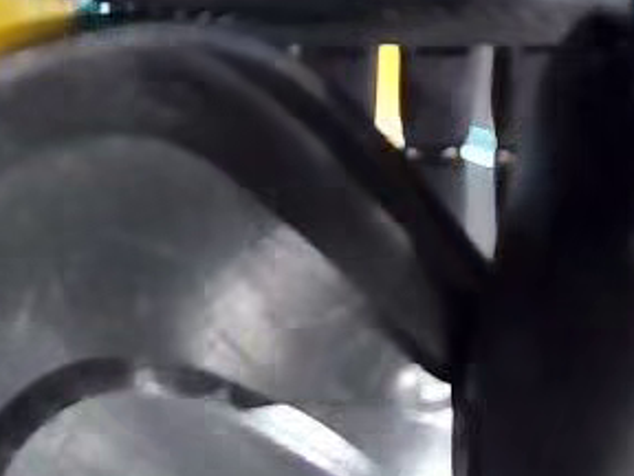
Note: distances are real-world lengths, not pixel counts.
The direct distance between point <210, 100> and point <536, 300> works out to 0.045 m.
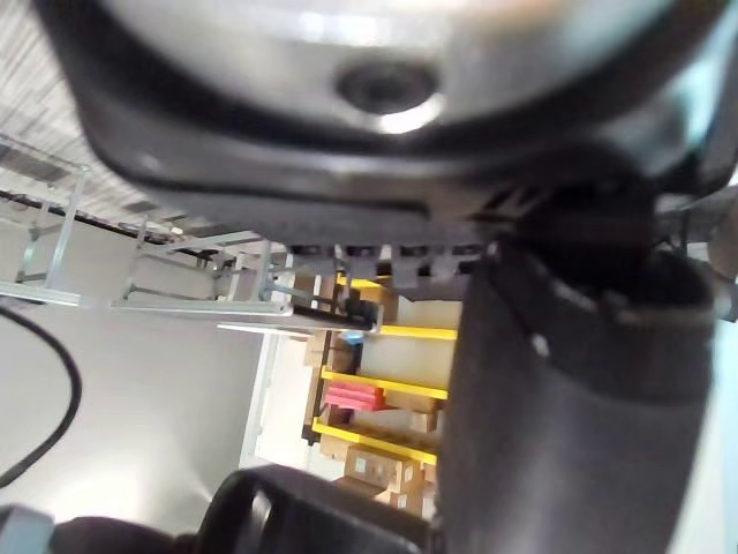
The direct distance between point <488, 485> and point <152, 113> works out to 0.083 m.
